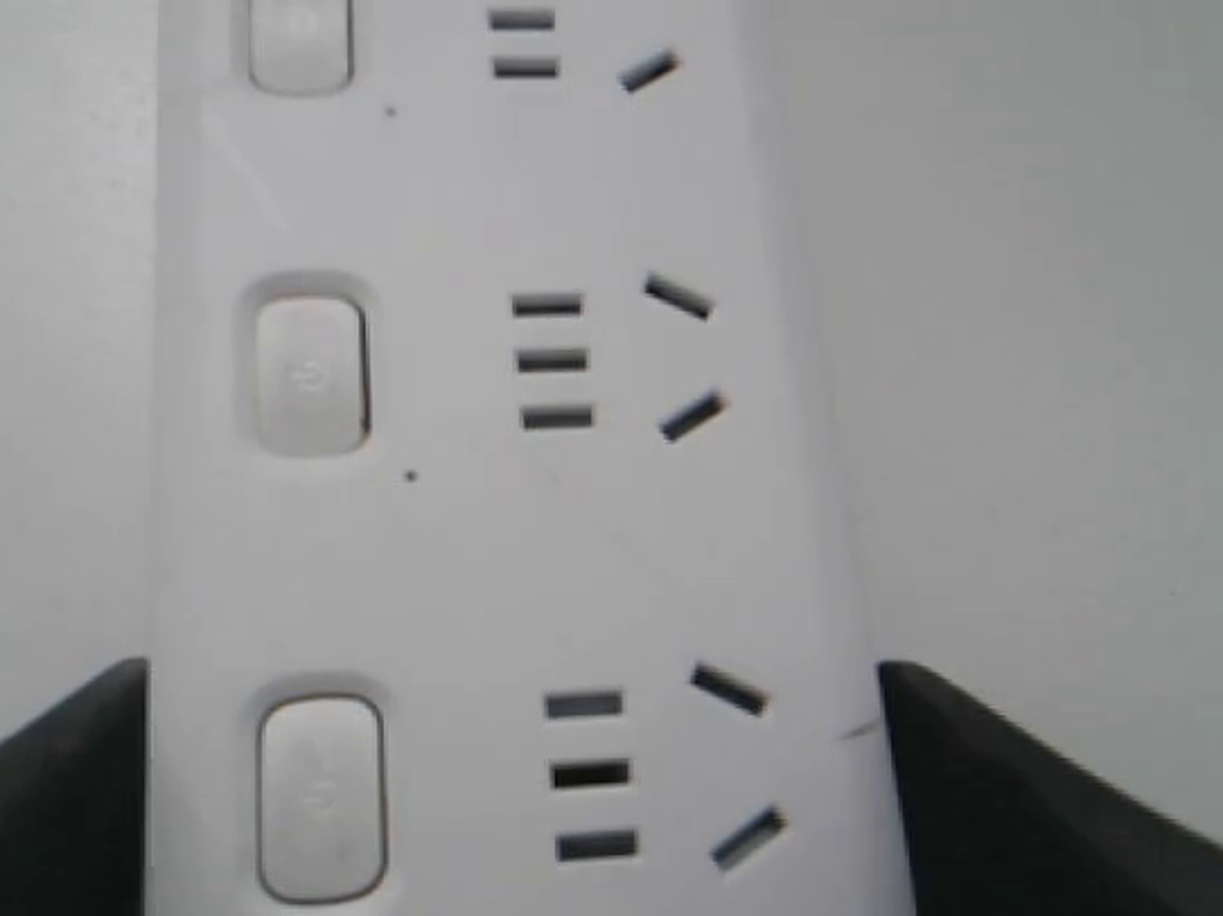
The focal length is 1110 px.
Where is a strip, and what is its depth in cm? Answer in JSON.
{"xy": [477, 567], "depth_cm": 11.2}
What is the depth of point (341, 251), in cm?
11.8
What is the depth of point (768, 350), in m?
0.122
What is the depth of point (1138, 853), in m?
0.087
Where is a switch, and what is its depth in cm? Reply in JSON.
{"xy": [319, 795], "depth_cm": 10.5}
